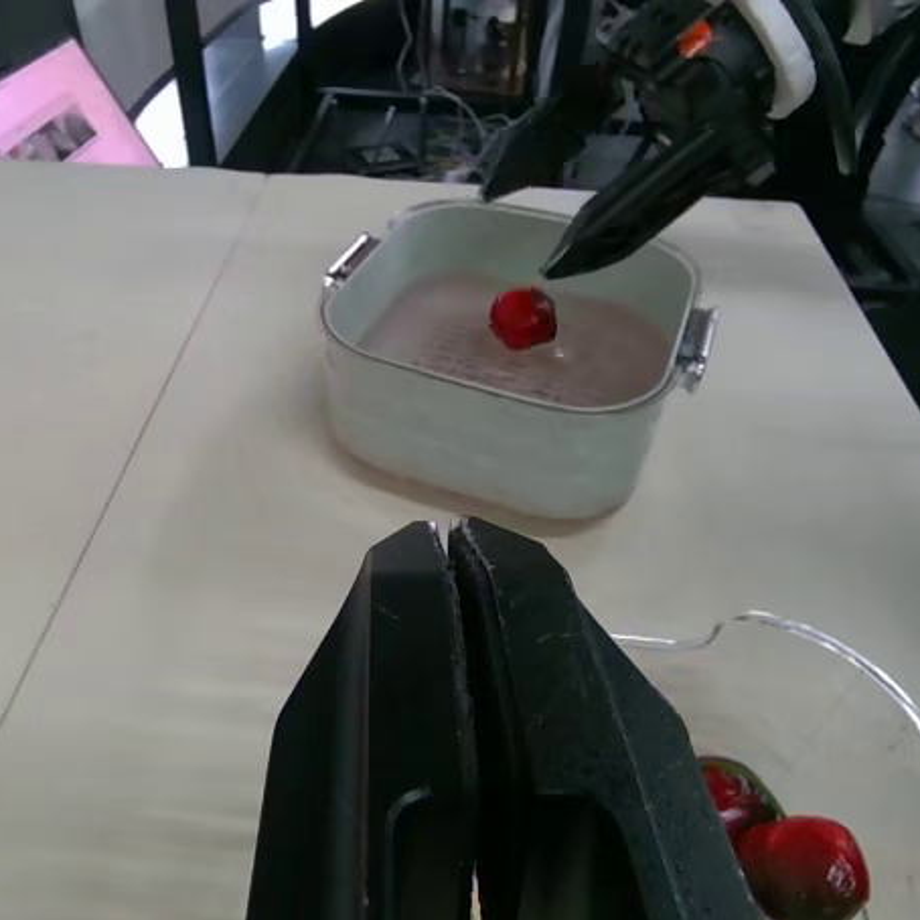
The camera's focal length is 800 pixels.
Does a 15 mm opening suffice to grasp the cherry at [523, 319] across its width? Answer yes or no. -> No
How much distance separates the camera from the cherry at [523, 319]? In mm, please. -> 368
